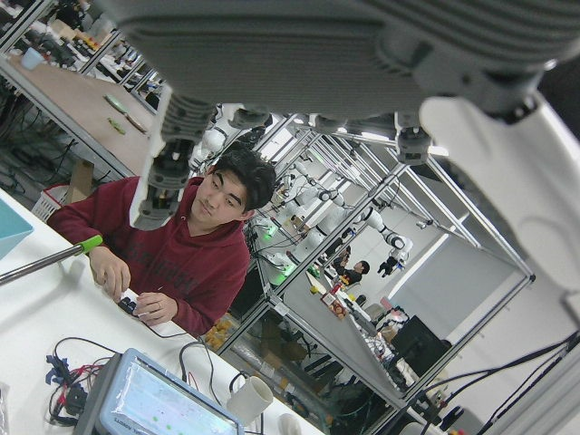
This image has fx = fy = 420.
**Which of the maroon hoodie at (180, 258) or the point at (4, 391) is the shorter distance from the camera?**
point at (4, 391)

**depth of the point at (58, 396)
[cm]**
71

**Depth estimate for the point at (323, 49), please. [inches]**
3

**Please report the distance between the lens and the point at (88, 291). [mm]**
1030

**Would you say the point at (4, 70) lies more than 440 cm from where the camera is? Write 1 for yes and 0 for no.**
0

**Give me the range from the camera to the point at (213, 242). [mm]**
1372

